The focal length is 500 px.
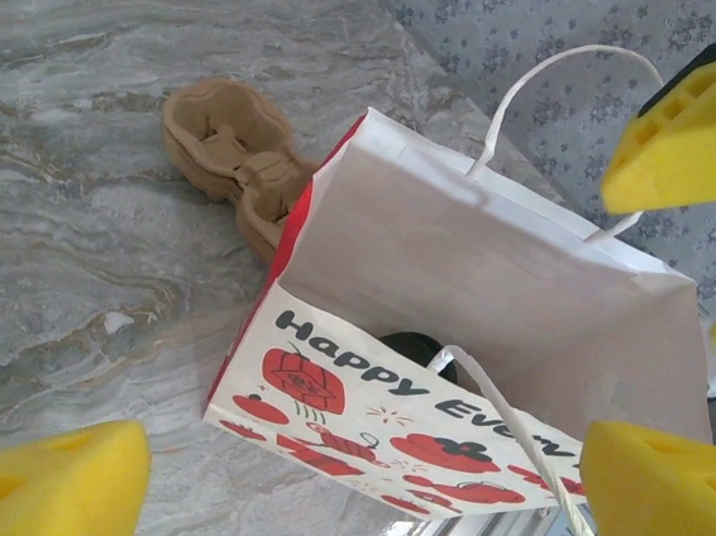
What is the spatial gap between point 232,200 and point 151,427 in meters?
0.203

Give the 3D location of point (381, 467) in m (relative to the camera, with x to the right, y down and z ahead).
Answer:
(0.015, 0.129, 0.323)

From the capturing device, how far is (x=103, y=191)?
1.481 ft

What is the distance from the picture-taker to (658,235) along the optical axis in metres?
0.718

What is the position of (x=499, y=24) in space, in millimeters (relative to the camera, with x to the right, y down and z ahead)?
(213, -367, 740)

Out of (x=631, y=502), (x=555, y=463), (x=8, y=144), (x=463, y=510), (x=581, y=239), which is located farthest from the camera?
(x=8, y=144)

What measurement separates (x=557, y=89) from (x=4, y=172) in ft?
2.278

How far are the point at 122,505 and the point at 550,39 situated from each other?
78.0 centimetres

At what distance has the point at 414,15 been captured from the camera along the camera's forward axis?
0.828 metres

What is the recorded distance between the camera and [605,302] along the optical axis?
30.1 centimetres

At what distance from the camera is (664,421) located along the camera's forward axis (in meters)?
0.252

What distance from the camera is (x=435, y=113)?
694mm

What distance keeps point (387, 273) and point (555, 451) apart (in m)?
0.168

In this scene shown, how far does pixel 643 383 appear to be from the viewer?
0.274 meters

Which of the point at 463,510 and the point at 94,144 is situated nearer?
the point at 463,510

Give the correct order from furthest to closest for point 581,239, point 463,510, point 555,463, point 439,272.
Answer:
point 463,510 → point 439,272 → point 581,239 → point 555,463

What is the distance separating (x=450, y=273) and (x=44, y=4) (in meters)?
0.530

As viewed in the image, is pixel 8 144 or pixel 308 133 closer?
pixel 8 144

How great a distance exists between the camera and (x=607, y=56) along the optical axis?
65.8cm

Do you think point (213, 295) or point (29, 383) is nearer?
point (29, 383)

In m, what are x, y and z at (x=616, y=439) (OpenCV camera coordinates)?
(0.043, 0.028, 0.081)

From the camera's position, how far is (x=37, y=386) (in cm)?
36.1

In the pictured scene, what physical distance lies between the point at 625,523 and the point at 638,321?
0.247 meters
